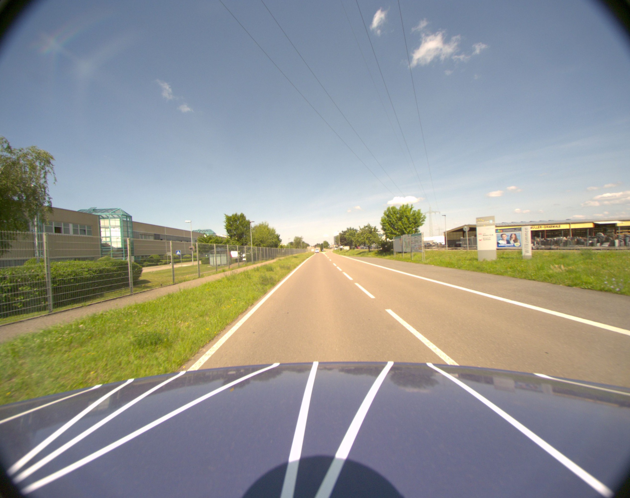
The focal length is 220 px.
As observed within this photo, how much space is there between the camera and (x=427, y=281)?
33.8 feet

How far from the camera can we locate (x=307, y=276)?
541 inches

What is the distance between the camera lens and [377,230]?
43934 millimetres

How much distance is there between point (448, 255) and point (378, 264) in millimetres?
7189

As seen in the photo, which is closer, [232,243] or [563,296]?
[563,296]

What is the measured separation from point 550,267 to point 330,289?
1089 cm

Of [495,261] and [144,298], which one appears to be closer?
[144,298]

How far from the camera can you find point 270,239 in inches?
1664

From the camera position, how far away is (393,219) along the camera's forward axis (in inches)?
1221

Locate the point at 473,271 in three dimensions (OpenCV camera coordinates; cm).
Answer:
(917, 116, 1291)

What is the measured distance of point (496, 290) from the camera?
7828mm

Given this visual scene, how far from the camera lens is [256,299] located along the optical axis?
7.16 m

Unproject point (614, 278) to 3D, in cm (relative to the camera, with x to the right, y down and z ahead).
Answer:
(1058, 96, 785)

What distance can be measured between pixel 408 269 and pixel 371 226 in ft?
97.6

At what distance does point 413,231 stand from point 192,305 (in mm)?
28343

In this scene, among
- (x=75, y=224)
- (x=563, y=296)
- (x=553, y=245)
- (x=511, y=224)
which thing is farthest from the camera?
(x=511, y=224)

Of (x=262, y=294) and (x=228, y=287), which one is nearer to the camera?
(x=262, y=294)

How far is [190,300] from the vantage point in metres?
6.97

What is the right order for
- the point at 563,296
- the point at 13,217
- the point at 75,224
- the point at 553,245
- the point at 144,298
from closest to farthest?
1. the point at 563,296
2. the point at 144,298
3. the point at 13,217
4. the point at 553,245
5. the point at 75,224

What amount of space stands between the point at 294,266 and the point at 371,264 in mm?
7111

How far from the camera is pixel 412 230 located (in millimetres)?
29160

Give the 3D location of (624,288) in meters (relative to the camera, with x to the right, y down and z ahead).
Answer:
(9.02, 1.09, 6.48)

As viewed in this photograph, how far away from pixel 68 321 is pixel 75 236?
148ft
